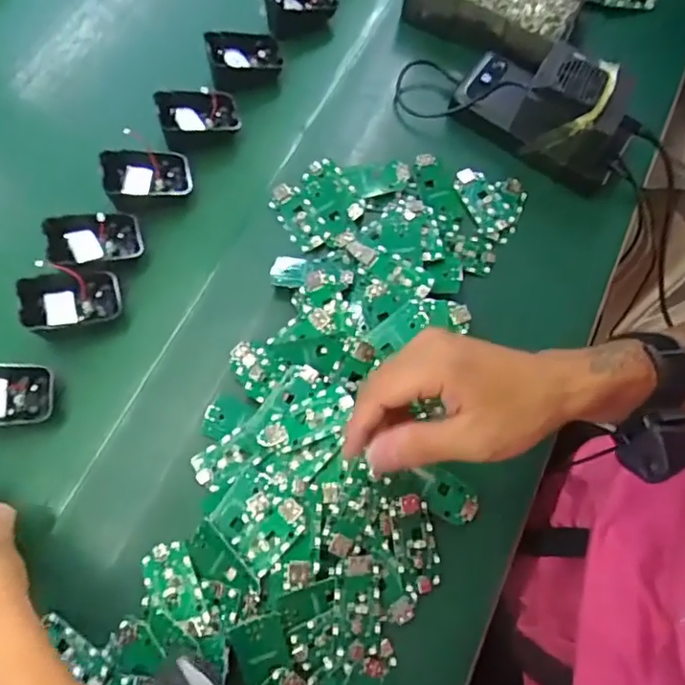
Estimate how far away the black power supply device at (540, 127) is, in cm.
50.0
